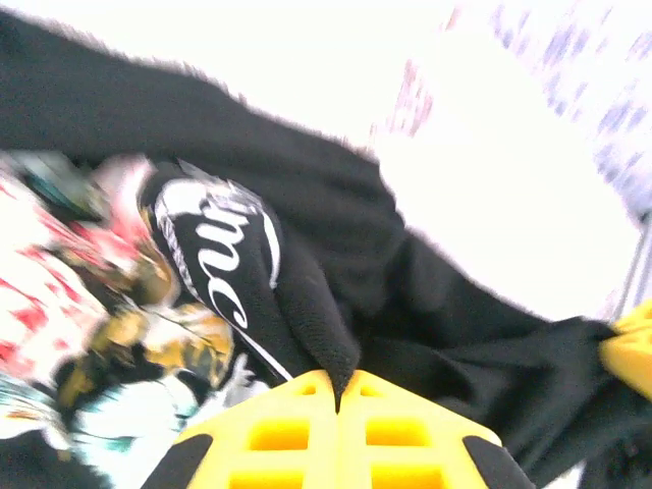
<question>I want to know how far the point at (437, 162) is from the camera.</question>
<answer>The camera is 36.0 cm from the point at (437, 162).</answer>
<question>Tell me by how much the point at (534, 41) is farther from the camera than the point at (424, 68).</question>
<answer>Around 11.0 cm deeper.</answer>
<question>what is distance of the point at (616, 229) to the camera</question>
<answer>46.7 cm, roughly.</answer>
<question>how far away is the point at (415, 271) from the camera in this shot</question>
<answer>It's 21.4 cm away.</answer>
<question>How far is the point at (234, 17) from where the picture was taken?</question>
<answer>The depth is 30.4 cm.</answer>
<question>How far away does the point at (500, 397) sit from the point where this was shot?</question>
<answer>Its depth is about 18.0 cm.</answer>
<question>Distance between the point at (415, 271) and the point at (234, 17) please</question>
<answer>Roughly 24.0 cm.</answer>
